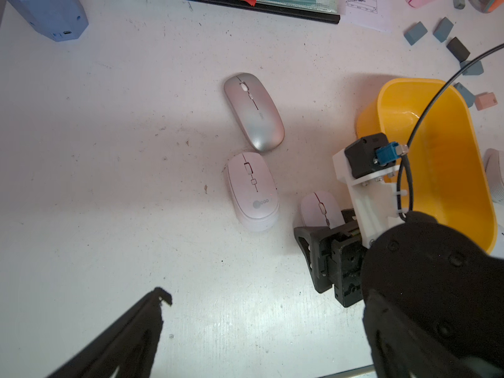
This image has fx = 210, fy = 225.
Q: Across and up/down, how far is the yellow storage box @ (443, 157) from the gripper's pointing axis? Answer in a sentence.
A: Go 30.5 cm to the right and 3.1 cm down.
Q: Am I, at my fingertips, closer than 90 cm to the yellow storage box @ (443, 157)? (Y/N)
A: Y
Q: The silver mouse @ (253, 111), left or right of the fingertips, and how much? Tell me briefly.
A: Probably 1.1 cm to the left.
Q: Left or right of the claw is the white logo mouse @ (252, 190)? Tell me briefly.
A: Left, as far as I can tell.
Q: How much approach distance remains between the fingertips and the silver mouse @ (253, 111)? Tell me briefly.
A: Approx. 24.7 cm.
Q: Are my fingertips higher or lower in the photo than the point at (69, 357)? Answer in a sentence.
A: In the photo, the fingertips appear higher than the point at (69, 357).
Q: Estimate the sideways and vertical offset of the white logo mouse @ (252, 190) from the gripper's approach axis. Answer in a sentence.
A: The alignment correction needed for the white logo mouse @ (252, 190) in gripper coordinates is 1.1 cm to the left and 3.5 cm down.
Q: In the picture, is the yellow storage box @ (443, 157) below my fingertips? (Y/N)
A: N.
